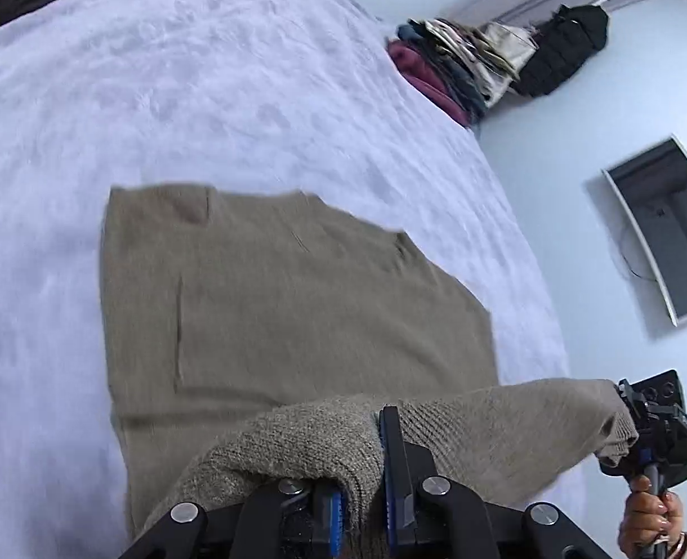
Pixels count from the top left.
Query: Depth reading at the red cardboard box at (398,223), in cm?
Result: not in this picture
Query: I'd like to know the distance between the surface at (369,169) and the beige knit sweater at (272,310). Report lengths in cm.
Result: 26.1
